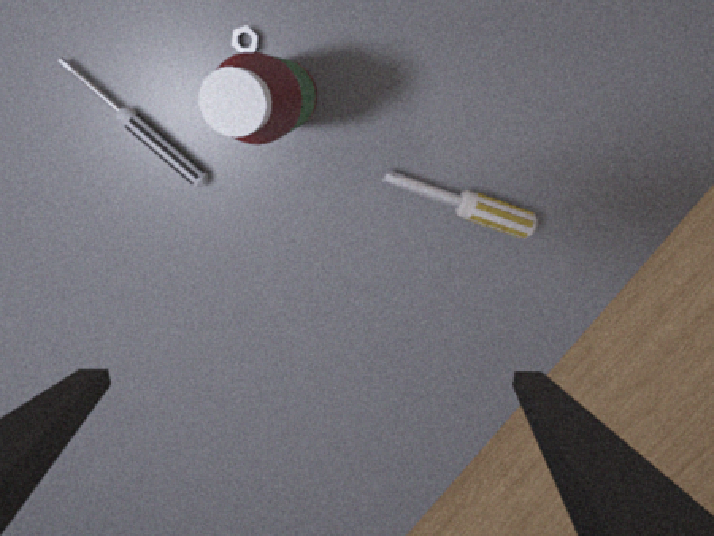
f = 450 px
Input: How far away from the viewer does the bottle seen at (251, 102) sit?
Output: It's about 199 millimetres away.
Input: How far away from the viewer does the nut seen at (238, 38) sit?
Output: It's about 299 millimetres away.
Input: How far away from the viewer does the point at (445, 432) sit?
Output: It's about 429 millimetres away.
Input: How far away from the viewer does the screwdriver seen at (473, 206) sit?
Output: It's about 323 millimetres away.
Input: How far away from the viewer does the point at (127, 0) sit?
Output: It's about 296 millimetres away.
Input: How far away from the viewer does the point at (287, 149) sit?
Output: It's about 332 millimetres away.
